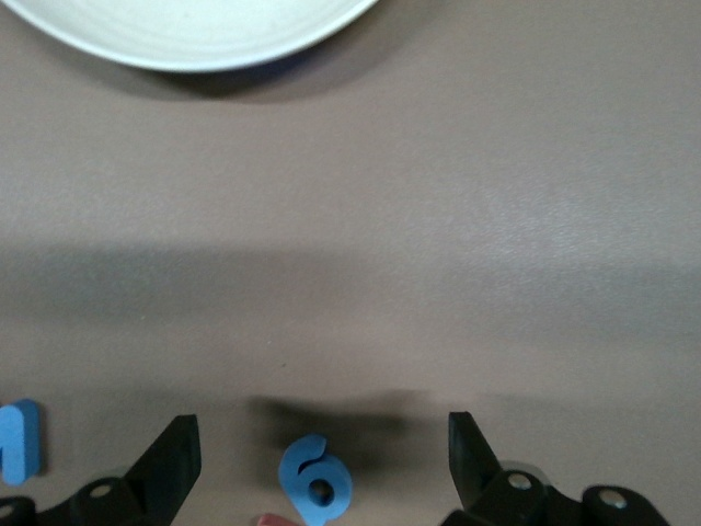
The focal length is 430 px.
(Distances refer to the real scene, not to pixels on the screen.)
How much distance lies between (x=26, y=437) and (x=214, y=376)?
7.7 centimetres

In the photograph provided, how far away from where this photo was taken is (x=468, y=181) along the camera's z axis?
0.172m

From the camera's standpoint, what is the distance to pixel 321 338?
0.173m

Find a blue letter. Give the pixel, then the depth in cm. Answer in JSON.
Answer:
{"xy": [314, 479], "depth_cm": 16.6}

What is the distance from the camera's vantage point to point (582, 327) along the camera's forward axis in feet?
0.564

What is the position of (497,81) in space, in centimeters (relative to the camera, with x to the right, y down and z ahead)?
(5.9, -7.4, 17.1)

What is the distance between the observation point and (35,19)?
150mm

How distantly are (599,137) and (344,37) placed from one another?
111 millimetres

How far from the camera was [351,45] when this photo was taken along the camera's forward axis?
17.1cm

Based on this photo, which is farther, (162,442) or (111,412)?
(111,412)

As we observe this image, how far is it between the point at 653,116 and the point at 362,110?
118 mm

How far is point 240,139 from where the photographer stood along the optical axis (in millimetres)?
172

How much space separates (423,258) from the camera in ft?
0.565

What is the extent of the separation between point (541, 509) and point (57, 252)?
0.192 metres

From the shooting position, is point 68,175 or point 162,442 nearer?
point 162,442

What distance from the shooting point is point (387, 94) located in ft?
0.562

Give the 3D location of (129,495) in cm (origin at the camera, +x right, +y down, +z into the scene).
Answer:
(-5.4, 5.6, 10.1)
